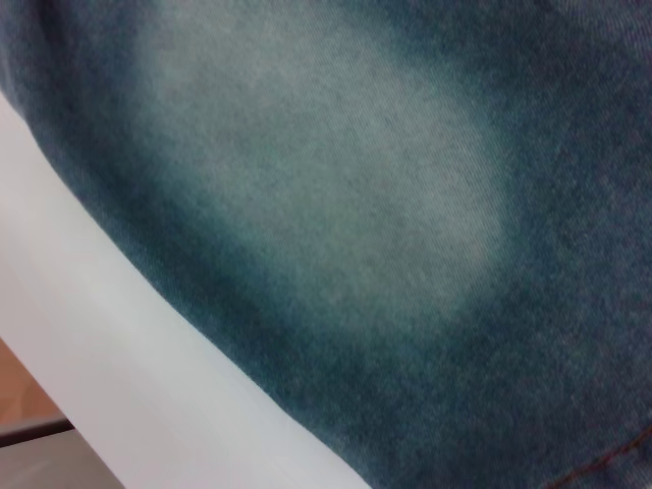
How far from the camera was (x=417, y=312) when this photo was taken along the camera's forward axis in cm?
21.7

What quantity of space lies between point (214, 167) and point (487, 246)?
111 millimetres

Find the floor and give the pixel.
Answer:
(21,398)

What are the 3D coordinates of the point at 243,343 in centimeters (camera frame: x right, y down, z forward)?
(-3.3, 3.6, 22.9)

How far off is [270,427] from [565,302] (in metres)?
0.118

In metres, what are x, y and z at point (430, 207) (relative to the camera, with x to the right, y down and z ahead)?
(0.034, -0.014, 0.218)

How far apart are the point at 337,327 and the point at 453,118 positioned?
0.085 metres

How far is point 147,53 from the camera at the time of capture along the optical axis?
260 millimetres

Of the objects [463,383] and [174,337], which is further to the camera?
[174,337]

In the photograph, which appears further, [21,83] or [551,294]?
[21,83]

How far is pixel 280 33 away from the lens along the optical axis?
240 millimetres

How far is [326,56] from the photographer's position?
0.763 feet

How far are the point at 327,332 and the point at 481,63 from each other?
10.9 centimetres

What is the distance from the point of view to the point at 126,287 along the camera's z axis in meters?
0.264

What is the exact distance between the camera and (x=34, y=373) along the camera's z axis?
0.911ft

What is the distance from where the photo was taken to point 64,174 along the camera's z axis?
0.253 m

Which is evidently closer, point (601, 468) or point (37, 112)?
point (601, 468)

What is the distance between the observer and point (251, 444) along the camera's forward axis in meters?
0.240
